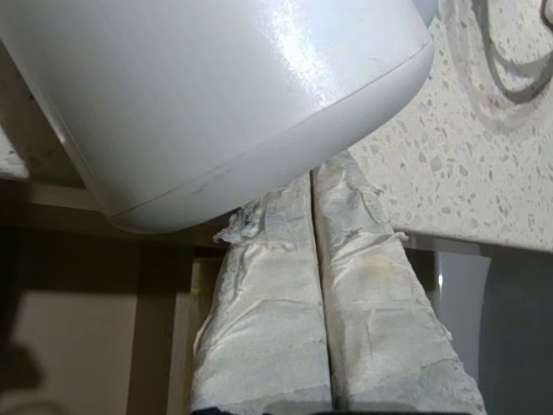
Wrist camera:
Q1. How much further from the camera does point (511, 166) appear to be than point (268, 354), in cm?
A1. 14.1 centimetres

Q2. Distance from camera to point (455, 149): does it exceed 8 centimetres?
A2. Yep

Q3. For point (10, 111) and point (106, 402), which is farther from the camera?
A3. Point (106, 402)

Q4. What's the z-distance of point (490, 53) from the camera, in cm?
A4. 22.0 centimetres

Q5. What's the z-distance of point (64, 167) from the camera, in cm?
A5. 11.7 centimetres

